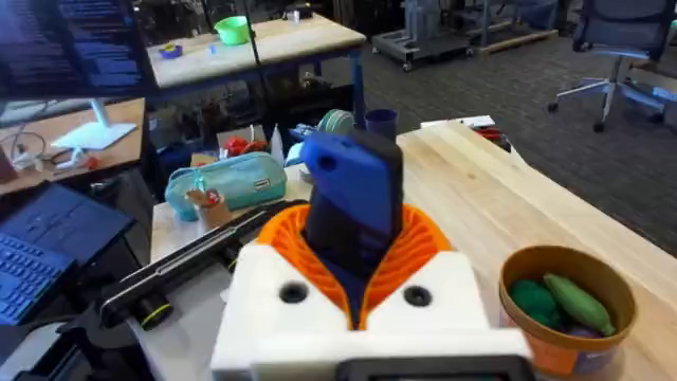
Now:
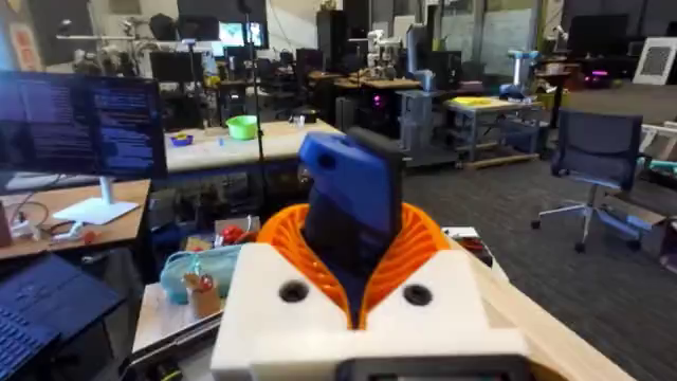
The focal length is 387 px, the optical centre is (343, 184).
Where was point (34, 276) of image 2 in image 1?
[40, 207]
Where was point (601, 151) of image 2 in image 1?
[631, 17]
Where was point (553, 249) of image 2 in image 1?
[571, 131]
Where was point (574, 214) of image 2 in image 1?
[595, 92]
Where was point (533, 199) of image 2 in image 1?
[551, 80]
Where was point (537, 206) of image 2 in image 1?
[555, 88]
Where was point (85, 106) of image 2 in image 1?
[51, 19]
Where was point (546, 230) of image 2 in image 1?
[563, 112]
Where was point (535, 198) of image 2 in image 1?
[553, 79]
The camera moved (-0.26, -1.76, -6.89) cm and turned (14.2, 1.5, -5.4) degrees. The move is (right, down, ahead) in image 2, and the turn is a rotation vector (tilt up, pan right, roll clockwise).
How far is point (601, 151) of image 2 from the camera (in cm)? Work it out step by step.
Match in image 1: (631, 17)
Lens distortion: small
Corrected for the turn = (631, 17) rotated by (-14.2, -1.5, 5.4) degrees = (607, 148)
Disparity in x = 607 − 601 = 6 px, too small to triangulate
Estimated depth ≈ 256.0 cm
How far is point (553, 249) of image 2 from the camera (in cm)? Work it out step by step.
Match in image 1: (571, 131)
Lens distortion: small
Corrected for the turn = (571, 131) rotated by (-14.2, -1.5, 5.4) degrees = (558, 248)
Disparity in x = 558 − 553 = 5 px, too small to triangulate
Estimated depth ≈ 265.4 cm
